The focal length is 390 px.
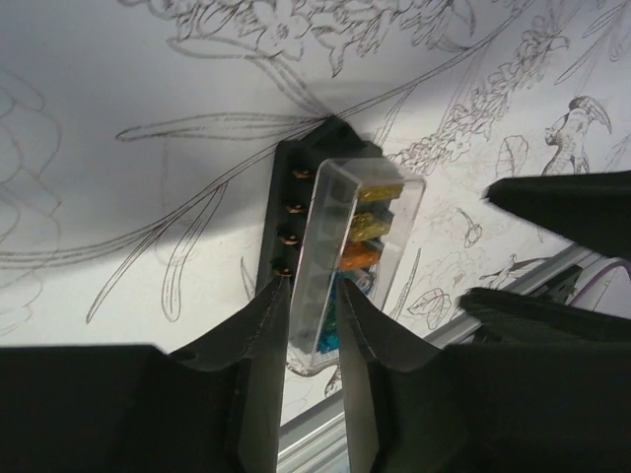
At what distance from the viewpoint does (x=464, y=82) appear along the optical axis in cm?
19.6

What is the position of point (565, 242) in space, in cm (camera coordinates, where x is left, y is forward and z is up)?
(-27.4, 42.1, -0.5)

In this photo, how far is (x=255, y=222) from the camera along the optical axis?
16.6 centimetres

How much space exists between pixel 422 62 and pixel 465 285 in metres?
0.210

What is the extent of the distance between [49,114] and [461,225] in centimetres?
24.2

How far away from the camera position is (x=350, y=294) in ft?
0.394

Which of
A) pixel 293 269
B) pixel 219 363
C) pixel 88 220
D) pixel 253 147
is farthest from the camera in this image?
pixel 293 269

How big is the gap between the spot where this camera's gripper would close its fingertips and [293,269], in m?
0.018

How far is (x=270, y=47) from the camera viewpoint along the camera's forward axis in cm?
13.1

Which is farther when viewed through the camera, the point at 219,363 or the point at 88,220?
the point at 88,220

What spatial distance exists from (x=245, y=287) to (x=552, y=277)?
0.390m

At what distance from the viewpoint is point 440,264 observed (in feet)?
0.925

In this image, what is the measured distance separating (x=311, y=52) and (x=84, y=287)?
0.386 ft

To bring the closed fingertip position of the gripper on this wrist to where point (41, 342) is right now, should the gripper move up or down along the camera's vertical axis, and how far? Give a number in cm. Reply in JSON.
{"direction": "down", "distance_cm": 2.0}

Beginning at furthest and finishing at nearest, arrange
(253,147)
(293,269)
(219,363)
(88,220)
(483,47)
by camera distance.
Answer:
(483,47), (293,269), (253,147), (88,220), (219,363)

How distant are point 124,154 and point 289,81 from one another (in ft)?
0.206

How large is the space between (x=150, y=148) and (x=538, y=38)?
0.704 feet

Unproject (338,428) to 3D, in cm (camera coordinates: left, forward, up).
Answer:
(-1.9, 32.3, -16.0)

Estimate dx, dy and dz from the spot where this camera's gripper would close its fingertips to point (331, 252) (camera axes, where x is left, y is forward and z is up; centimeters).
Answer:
(-1.2, 0.4, 1.2)

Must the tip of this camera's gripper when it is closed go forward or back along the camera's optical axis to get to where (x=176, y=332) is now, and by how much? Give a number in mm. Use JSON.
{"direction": "forward", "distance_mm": 22}

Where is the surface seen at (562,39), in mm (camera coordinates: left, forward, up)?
(-146, 226, 117)

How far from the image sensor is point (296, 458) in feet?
1.014

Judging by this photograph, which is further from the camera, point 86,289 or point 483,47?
point 483,47

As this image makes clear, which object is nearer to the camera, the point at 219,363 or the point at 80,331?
the point at 219,363

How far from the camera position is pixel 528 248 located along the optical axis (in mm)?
369

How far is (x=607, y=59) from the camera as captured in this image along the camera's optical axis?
26.9cm

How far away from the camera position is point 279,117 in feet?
0.481
